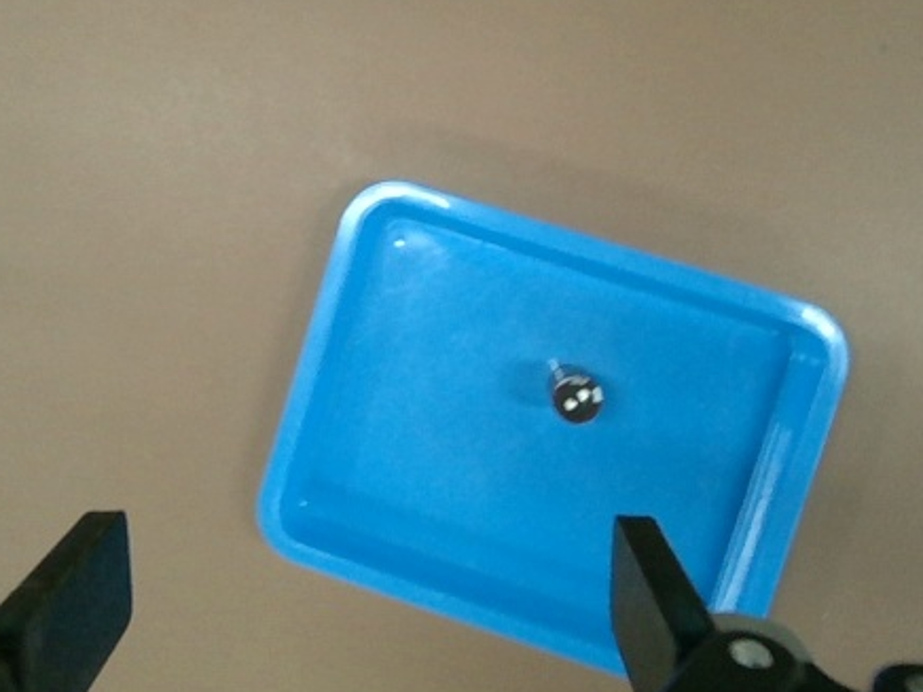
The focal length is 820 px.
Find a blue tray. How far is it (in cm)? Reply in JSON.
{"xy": [430, 479], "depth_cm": 56.6}
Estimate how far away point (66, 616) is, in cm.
12.5
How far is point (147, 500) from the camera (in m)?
0.584
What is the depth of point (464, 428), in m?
0.563
